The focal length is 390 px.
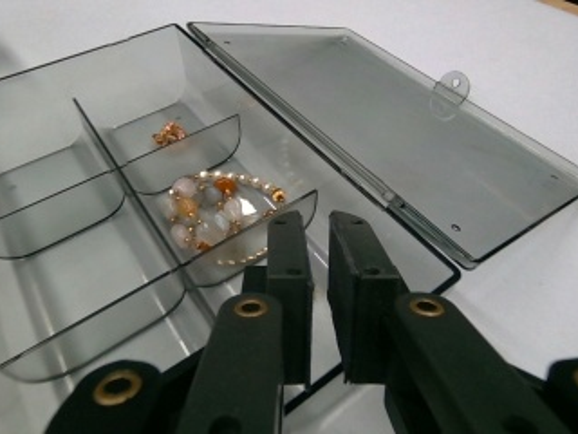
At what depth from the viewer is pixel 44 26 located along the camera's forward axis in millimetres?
285

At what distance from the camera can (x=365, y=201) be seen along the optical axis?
13.3 centimetres

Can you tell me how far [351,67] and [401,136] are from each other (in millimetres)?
70

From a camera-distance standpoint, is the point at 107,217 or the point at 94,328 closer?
the point at 94,328

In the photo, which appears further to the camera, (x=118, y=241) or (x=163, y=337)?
(x=118, y=241)

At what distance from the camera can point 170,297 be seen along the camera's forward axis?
141mm

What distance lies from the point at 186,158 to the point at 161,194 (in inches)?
0.82

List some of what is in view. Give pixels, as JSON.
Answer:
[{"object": "small gold-coloured trinket", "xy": [168, 134]}, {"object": "beaded bracelet", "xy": [212, 210]}]

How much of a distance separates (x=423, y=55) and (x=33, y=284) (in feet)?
0.86

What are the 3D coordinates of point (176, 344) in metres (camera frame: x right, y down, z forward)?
(-0.041, 0.046, 0.140)

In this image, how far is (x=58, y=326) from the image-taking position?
0.14 m

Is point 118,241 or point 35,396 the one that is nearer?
point 35,396

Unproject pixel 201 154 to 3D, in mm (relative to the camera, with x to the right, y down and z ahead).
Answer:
(-41, -29, 185)

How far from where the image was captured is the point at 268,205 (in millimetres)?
176

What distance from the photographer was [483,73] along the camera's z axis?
0.25 metres

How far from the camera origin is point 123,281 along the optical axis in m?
0.16

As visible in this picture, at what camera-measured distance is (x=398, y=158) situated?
0.666 ft

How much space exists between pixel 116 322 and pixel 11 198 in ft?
0.33
